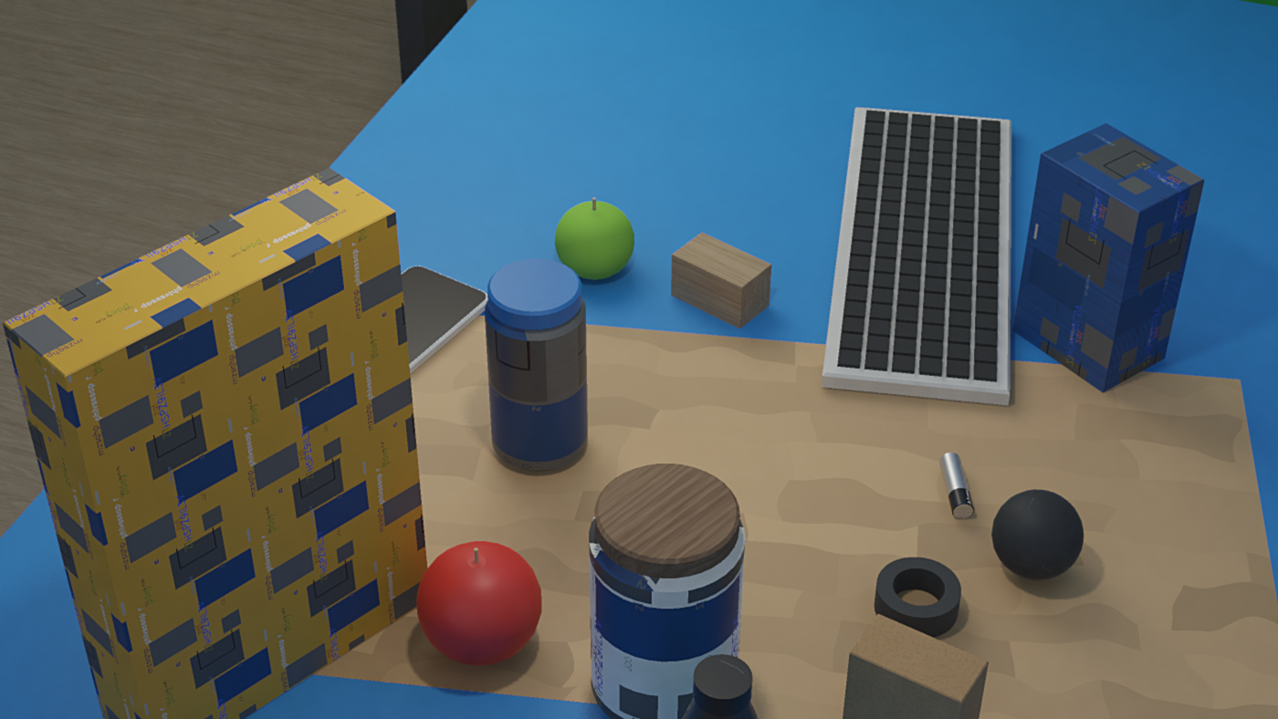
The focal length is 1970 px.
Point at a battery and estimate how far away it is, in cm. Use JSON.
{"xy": [956, 485], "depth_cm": 128.7}
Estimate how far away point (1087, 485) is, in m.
1.31
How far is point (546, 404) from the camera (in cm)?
127.3
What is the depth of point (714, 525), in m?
1.07
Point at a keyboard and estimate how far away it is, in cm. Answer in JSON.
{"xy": [924, 259], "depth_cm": 148.1}
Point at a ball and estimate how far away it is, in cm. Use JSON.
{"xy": [1037, 535], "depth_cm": 120.3}
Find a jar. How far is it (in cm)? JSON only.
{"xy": [537, 364], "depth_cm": 125.1}
